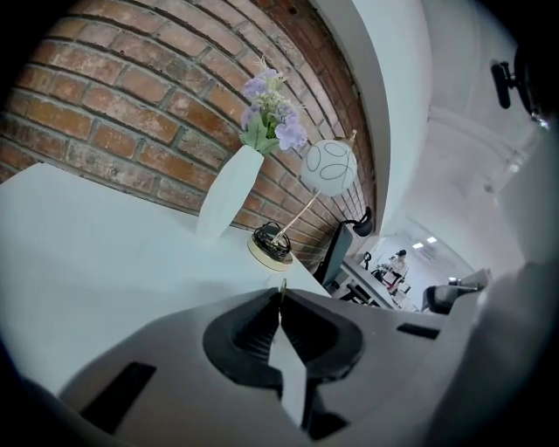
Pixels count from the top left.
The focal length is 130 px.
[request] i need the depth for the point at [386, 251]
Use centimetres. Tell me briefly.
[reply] The point at [386, 251] appears at a camera distance of 279.0 cm.
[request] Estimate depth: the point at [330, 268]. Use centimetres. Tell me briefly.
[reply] Seen from the camera, the point at [330, 268] lies at a depth of 79.1 cm.
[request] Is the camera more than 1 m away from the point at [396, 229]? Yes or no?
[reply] Yes.
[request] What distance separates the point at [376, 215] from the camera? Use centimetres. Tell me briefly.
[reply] The distance from the camera to the point at [376, 215] is 152.6 cm.
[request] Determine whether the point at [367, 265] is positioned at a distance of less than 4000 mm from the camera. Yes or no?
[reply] Yes.
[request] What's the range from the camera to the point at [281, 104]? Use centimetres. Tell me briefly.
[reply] The point at [281, 104] is at a depth of 16.8 cm.
